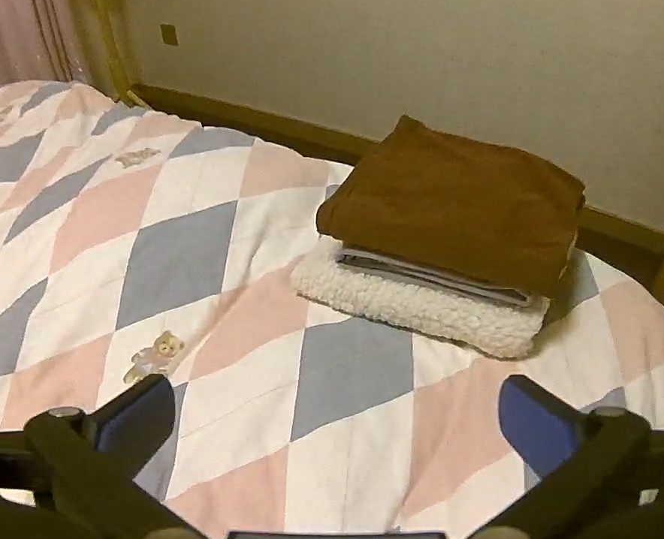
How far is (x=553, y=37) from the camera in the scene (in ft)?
4.421

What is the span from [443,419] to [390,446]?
67 mm

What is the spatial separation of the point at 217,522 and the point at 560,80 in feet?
4.675

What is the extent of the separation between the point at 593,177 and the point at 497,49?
489 millimetres

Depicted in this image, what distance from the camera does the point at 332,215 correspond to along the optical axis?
2.041 ft

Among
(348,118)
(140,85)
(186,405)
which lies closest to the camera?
(186,405)

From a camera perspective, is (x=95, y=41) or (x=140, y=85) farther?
(x=140, y=85)

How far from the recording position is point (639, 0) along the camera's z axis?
3.741ft

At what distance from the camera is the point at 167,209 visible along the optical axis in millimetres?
750

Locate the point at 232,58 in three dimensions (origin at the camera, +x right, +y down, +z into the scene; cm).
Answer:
(-38.3, -80.2, 201.5)

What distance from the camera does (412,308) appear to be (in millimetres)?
618

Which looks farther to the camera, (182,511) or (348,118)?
(348,118)

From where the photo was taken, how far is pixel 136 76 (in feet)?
7.797

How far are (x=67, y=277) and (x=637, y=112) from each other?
144.0 cm

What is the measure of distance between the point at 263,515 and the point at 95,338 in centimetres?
31.2

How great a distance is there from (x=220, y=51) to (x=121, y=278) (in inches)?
62.59

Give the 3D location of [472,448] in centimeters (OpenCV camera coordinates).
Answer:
(13.9, 18.0, 53.0)

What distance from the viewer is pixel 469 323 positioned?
59.3cm

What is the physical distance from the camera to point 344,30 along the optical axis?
1687mm

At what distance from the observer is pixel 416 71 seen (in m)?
1.659

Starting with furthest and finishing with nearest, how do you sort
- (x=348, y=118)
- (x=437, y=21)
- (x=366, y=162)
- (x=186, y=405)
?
1. (x=348, y=118)
2. (x=437, y=21)
3. (x=366, y=162)
4. (x=186, y=405)

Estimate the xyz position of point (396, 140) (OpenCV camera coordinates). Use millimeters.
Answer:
(83, -165, 699)

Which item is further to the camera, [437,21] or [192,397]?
[437,21]
